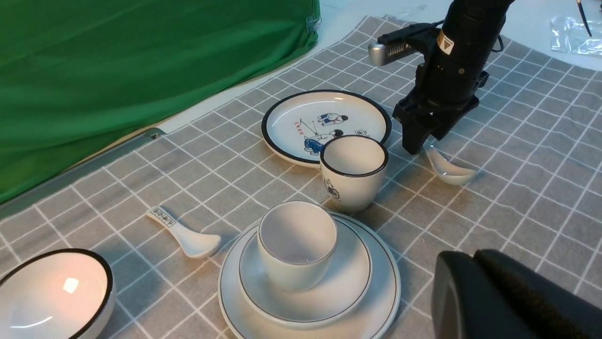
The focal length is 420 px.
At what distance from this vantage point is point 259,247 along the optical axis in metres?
0.375

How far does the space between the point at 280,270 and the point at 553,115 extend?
0.534 metres

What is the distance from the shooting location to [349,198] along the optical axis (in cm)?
48.7

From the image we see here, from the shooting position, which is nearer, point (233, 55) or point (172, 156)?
point (172, 156)

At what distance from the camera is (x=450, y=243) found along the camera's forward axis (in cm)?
48.1

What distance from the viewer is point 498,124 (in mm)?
649

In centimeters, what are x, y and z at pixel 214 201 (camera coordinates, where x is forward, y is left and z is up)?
(54.2, 11.3, -3.4)

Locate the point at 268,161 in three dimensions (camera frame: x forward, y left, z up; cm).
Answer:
(59.8, 4.7, 1.8)

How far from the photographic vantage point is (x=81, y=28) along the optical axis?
0.547 metres

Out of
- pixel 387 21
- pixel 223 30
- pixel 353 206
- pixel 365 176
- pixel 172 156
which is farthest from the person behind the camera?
pixel 387 21

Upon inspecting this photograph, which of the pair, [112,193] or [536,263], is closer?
[536,263]

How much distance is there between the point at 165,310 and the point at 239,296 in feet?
0.257

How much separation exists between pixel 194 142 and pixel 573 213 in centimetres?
50.9

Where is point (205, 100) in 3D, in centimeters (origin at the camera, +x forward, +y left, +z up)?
(72.2, 16.5, 12.6)

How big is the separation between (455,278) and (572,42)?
932mm

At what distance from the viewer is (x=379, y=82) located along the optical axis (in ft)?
2.472

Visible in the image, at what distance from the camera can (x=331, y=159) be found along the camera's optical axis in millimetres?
491

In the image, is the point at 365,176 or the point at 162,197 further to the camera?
the point at 162,197

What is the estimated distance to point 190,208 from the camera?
0.532 metres

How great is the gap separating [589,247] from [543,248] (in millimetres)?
51

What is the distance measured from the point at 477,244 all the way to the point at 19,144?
0.571m

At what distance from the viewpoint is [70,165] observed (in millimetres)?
599

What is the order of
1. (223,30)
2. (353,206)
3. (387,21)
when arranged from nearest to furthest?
(353,206) < (223,30) < (387,21)
